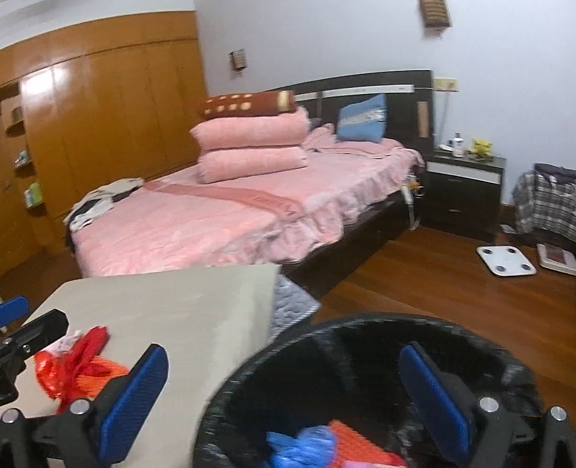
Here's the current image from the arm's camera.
1. Please report the distance between the lens and the spot at (503,159).
1.375m
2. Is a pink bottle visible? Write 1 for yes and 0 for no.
0
3. Is a blue plastic scrap in the frame? Write 1 for yes and 0 for no.
1
4. Give the pixel coordinates of the beige table. Answer "null" if you can't see it.
(189,300)
